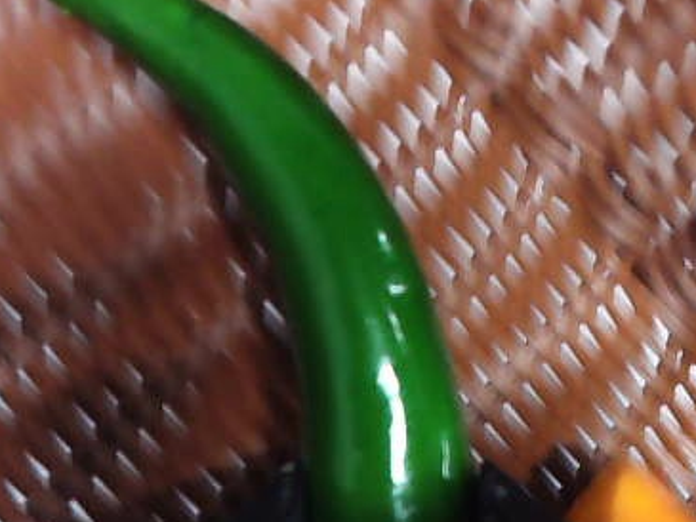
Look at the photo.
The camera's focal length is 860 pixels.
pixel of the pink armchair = No pink armchair in this image
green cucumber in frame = Yes
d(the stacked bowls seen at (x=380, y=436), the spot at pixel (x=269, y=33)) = Not in view
